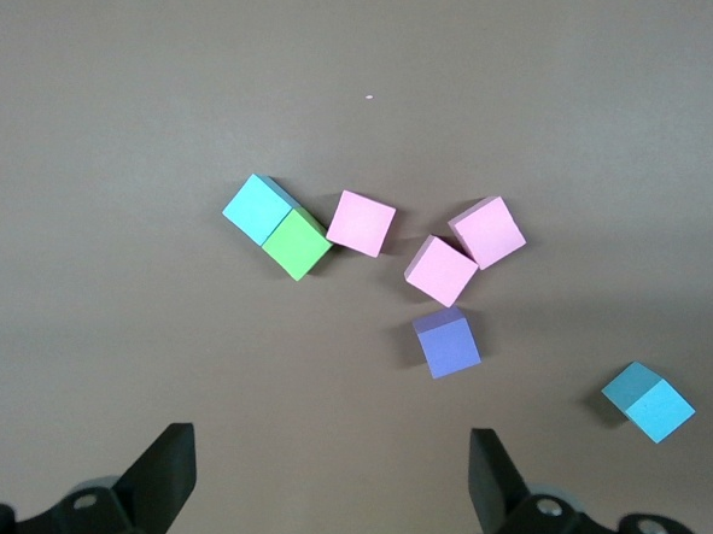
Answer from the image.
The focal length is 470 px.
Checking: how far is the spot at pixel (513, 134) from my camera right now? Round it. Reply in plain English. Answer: It's about 57 cm away.
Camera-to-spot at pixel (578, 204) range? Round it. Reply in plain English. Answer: Estimated at 57 cm.
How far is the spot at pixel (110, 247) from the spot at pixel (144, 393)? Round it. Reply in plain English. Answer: About 20 cm apart.
